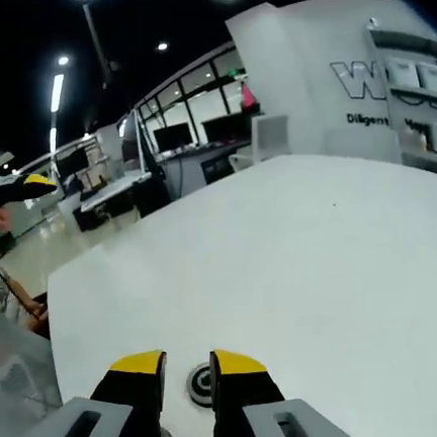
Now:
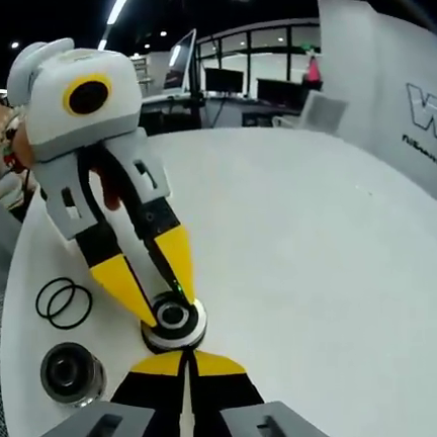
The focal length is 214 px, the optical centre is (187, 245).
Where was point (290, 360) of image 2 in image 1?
[304, 378]
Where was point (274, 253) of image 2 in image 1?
[268, 304]
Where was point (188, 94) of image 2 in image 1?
[149, 174]
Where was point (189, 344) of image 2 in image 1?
hidden
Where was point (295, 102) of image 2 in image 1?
[243, 132]
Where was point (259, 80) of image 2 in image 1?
[204, 123]
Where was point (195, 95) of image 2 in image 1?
[155, 171]
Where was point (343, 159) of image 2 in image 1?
[302, 177]
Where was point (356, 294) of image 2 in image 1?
[344, 306]
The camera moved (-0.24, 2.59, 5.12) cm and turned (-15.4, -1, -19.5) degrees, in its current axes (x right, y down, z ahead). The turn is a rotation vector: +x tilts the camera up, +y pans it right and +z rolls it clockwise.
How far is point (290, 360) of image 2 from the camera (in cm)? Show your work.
In image 1: (304, 378)
Lens distortion: too large to triangulate
Depth ≈ 11.6 cm
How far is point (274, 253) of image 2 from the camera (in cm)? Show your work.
In image 1: (268, 304)
Lens distortion: too large to triangulate
Depth ≈ 19.1 cm
